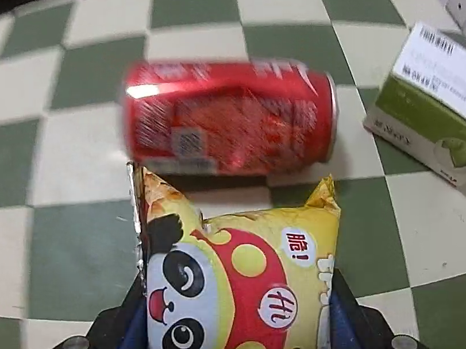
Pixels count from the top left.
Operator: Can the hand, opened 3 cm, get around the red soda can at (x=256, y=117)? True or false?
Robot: False.
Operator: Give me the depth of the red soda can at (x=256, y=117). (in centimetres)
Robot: 17.9
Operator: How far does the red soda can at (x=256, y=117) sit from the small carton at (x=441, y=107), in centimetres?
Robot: 11.5
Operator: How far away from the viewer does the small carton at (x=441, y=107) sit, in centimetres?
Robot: 18.5
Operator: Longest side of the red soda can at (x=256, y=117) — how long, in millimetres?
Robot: 113
